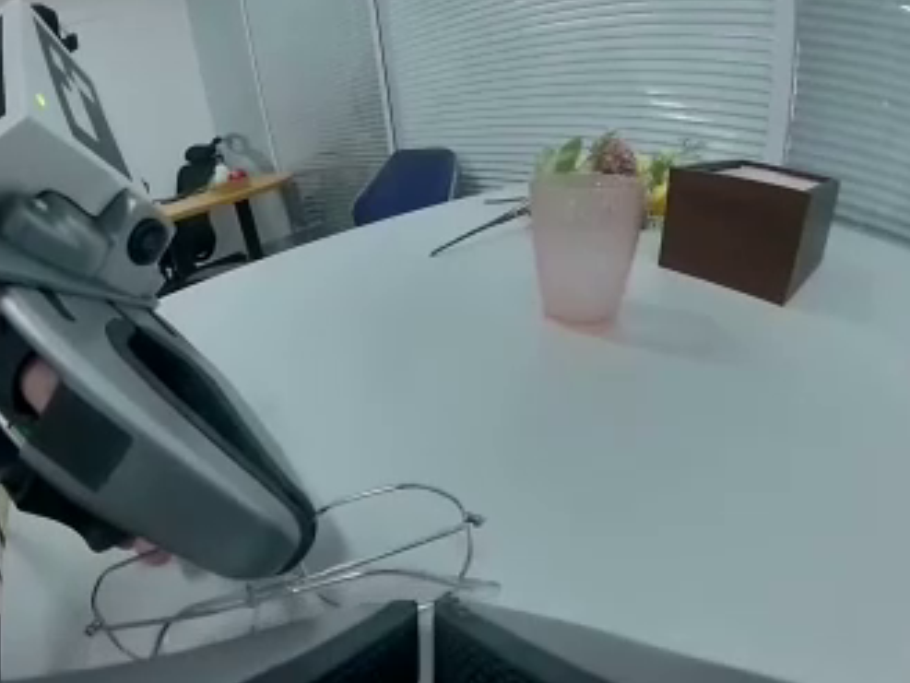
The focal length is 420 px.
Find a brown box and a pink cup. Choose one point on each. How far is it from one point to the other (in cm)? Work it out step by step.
Brown box: pixel (748, 230), depth ~ 28.6 cm
Pink cup: pixel (587, 247), depth ~ 24.8 cm
Difference across the image ~ 17.2 cm
Depth difference = 28.6 - 24.8 = 3.8 cm
Total distance = sqrt(difference across the image**2 + depth difference**2) = sqrt(17.2**2 + 3.8**2) = 17.6 cm
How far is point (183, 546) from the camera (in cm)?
9.8
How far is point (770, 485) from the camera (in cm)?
15.9
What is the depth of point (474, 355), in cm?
27.9
